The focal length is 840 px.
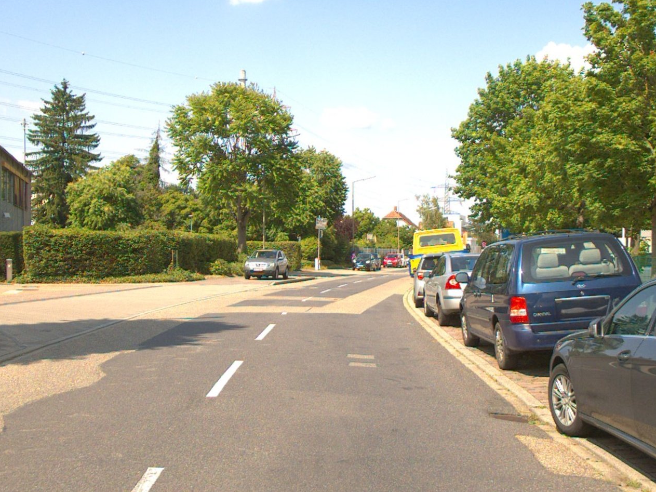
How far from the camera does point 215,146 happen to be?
54.2m

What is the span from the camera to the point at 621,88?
20.9 m

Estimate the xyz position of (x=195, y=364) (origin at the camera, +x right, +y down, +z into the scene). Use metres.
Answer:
(-1.72, 1.47, 10.79)

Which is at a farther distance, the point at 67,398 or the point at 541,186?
the point at 541,186

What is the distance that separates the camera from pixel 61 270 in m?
38.3

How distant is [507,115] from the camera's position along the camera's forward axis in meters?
49.6

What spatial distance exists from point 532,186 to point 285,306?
16.0 meters

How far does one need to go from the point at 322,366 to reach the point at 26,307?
1274 centimetres

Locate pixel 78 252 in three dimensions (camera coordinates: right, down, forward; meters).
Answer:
(-11.54, 0.29, 38.44)

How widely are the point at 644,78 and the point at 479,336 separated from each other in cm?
1085

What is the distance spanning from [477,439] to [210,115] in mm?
46483

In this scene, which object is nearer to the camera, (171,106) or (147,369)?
(147,369)

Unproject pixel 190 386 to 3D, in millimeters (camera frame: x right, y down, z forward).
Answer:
(-1507, 1471, 9119)

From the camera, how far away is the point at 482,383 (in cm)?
1012

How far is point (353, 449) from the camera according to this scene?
646 cm

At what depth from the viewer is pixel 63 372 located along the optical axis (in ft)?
34.2

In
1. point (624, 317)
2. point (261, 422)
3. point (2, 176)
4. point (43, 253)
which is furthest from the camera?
point (2, 176)

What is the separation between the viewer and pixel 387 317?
61.3 feet

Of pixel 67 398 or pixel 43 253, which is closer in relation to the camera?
pixel 67 398

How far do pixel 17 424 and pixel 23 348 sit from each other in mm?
6172

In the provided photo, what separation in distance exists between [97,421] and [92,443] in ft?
3.27

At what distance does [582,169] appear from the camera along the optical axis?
21.8 meters

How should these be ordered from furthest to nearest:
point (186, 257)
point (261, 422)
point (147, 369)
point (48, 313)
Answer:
point (186, 257)
point (48, 313)
point (147, 369)
point (261, 422)
